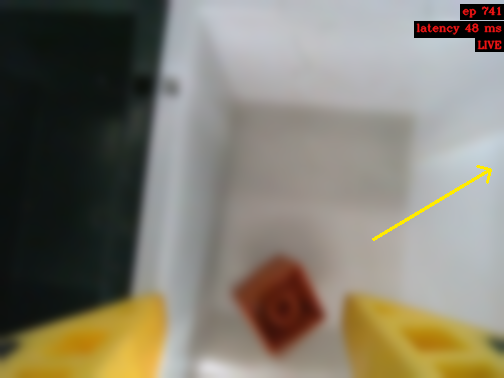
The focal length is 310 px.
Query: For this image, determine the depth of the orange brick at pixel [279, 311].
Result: 14.6 centimetres
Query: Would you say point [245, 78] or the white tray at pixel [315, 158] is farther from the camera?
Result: the white tray at pixel [315, 158]
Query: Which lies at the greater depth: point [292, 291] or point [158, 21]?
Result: point [292, 291]
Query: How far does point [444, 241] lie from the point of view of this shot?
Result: 12.6 centimetres
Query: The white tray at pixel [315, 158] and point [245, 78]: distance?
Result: 5.7 centimetres
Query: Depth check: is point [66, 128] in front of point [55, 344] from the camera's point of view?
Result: no
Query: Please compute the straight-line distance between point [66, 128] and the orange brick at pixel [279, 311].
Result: 16.0 centimetres
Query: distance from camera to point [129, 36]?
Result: 11.3 centimetres
